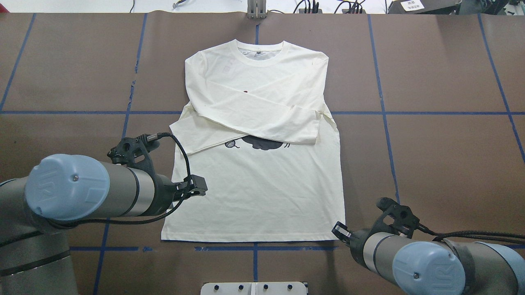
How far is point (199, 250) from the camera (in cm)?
75.6
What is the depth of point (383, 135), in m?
0.875
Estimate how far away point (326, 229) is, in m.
0.763
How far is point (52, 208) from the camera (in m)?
0.311
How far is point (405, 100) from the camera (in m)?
0.926
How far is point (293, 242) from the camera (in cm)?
76.4
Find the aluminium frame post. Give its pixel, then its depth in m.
(256, 9), 0.989 m
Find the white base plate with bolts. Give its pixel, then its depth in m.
(278, 288), 0.710 m
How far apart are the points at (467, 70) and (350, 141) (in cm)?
50.7
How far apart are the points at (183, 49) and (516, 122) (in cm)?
109.7
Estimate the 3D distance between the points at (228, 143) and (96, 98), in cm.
45.2
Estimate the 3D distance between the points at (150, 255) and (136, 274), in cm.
5.5
